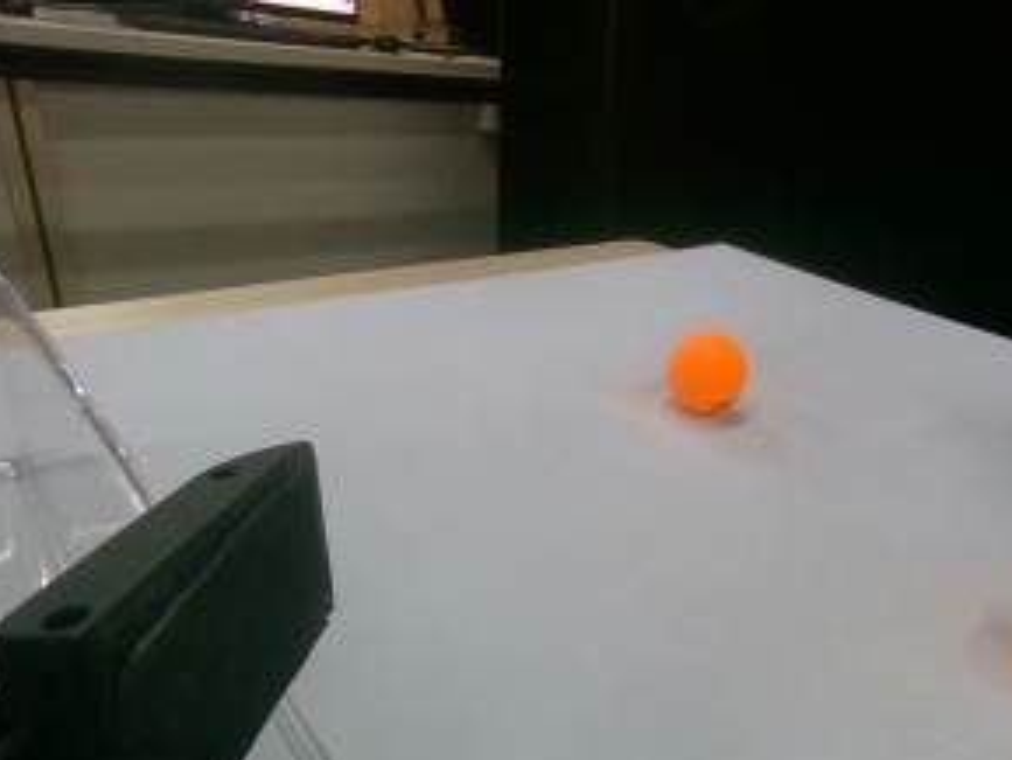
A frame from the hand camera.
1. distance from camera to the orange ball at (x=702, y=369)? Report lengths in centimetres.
36.5 centimetres.
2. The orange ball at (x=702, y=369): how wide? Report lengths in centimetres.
3.9 centimetres.
